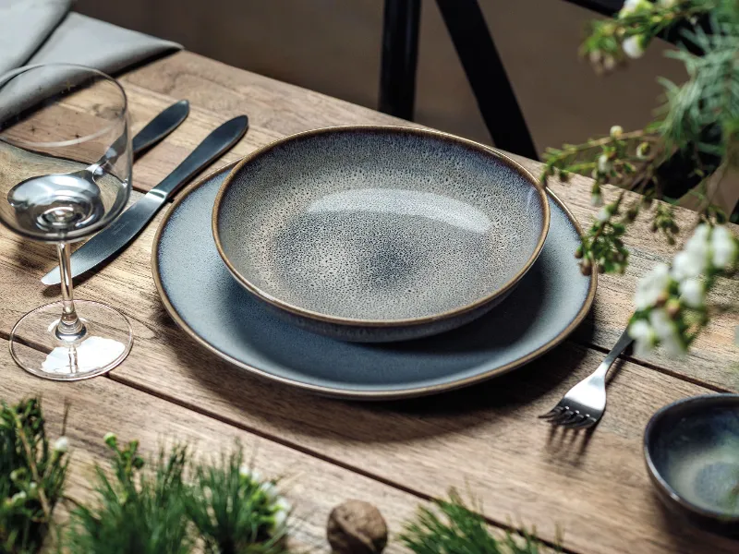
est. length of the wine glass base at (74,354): 7.3 cm
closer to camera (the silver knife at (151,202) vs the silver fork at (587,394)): The silver fork
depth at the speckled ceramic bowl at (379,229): 92.3 cm
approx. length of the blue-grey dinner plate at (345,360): 24.3 cm
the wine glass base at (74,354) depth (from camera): 84.1 cm
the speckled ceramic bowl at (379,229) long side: 21.4 cm
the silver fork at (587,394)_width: 2.2 cm
